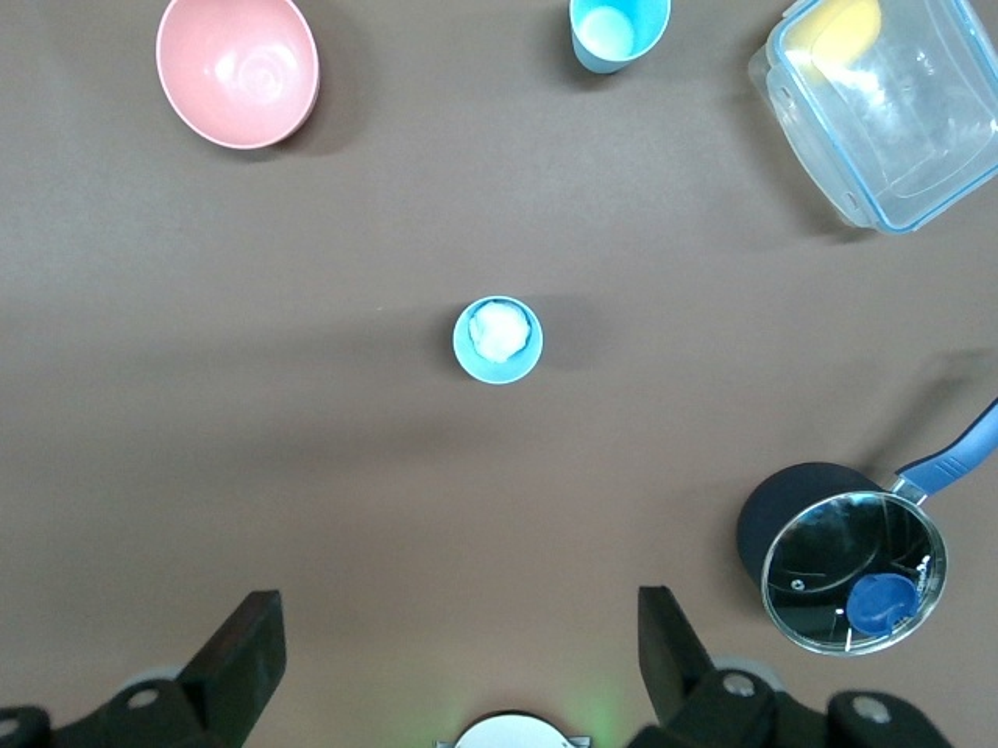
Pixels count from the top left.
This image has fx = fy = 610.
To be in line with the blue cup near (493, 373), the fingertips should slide 0.6 cm right.
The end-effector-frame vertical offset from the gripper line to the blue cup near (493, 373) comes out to 1.6 cm up.
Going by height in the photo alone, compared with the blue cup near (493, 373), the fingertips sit lower.
